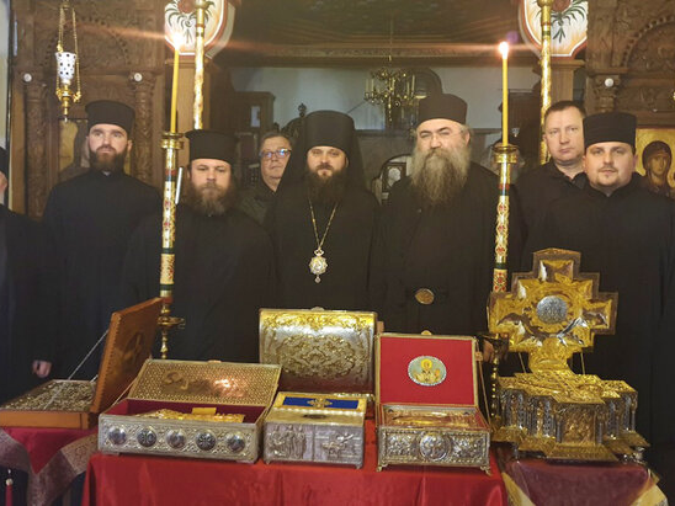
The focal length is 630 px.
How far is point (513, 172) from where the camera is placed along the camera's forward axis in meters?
4.72

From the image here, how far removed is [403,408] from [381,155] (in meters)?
3.16

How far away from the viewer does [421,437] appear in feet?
7.22

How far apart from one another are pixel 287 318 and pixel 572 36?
107 inches

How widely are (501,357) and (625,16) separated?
101 inches

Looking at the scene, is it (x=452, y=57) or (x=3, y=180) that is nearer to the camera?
(x=3, y=180)

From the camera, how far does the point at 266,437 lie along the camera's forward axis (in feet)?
7.36

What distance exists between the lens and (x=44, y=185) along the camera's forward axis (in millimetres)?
4371

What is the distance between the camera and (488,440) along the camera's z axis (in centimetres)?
219

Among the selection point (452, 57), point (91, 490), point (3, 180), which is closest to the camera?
point (91, 490)

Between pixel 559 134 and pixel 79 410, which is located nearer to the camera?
pixel 79 410

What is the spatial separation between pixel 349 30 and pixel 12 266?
3382 mm

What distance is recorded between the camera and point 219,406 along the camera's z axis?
8.31 feet

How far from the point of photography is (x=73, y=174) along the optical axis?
4.36 m

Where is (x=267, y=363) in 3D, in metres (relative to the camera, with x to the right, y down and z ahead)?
(-0.31, 0.49, 2.79)

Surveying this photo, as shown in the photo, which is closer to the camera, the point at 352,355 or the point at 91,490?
the point at 91,490

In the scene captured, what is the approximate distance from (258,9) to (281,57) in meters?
0.44

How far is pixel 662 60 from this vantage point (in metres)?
3.98

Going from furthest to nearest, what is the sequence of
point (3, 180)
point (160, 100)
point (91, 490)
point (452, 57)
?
point (452, 57) > point (160, 100) > point (3, 180) > point (91, 490)

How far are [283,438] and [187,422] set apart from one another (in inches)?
13.7

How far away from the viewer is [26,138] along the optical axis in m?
4.36

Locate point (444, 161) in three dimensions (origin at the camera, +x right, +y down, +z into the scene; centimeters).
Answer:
(60, -51, 353)

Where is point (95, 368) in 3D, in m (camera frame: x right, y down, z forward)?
(-1.57, 0.75, 4.08)
